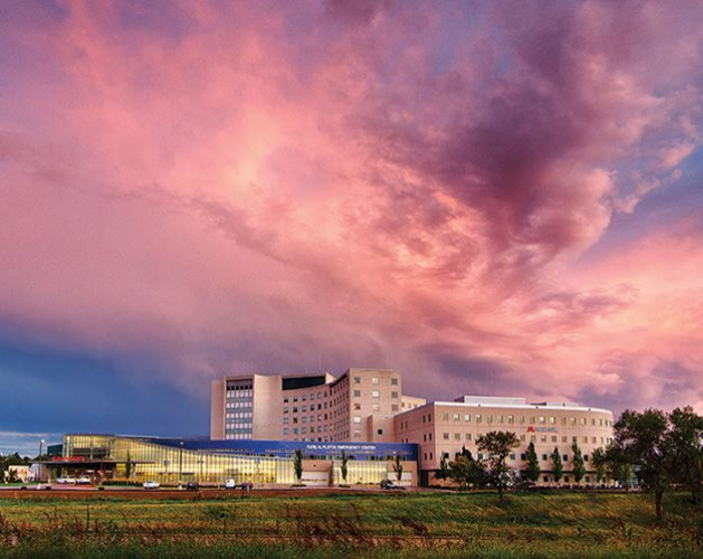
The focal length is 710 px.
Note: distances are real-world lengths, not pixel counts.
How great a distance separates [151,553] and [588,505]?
61.0m

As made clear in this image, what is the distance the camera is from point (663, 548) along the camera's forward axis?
2256cm

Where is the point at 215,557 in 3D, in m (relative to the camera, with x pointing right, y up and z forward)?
(-3.74, -7.62, 19.45)

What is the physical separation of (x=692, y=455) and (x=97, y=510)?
59.2 m

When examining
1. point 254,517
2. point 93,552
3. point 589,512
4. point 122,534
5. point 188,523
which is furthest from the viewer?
point 589,512

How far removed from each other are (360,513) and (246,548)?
39469mm

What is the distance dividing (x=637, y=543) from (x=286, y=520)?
87.2ft

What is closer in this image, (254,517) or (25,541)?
(25,541)

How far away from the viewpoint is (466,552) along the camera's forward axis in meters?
21.6

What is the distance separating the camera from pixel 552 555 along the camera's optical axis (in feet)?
70.2

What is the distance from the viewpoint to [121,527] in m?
39.0

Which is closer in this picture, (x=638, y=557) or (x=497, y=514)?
(x=638, y=557)

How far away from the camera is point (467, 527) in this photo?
53531 millimetres

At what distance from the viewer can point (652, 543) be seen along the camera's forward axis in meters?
25.0

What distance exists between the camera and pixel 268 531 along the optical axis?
41.1m

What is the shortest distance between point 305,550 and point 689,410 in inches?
2681

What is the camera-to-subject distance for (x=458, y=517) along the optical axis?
201 feet

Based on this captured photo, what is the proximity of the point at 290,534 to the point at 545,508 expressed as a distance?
40.7 m

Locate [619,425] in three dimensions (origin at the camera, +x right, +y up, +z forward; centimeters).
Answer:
(2862, -1556, 7569)

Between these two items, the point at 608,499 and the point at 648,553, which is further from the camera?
the point at 608,499

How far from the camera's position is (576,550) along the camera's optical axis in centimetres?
2311

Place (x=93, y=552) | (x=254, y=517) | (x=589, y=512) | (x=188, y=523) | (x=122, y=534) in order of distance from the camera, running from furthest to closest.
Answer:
(x=589, y=512), (x=254, y=517), (x=188, y=523), (x=122, y=534), (x=93, y=552)

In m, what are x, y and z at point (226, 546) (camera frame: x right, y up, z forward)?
(-3.94, -8.38, 22.30)
